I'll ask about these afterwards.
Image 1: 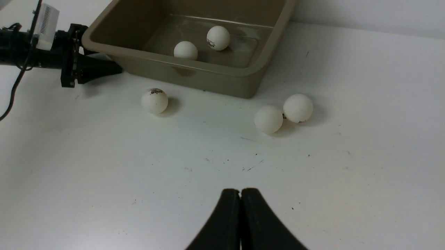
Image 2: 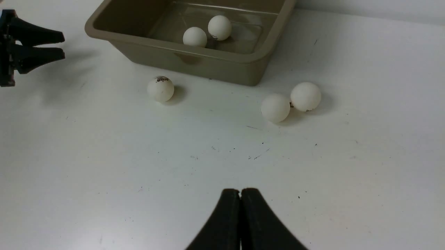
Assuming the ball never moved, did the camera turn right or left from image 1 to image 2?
Left.
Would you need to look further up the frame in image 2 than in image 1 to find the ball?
No.
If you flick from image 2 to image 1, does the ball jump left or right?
Left.
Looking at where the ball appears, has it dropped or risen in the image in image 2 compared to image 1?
Dropped.
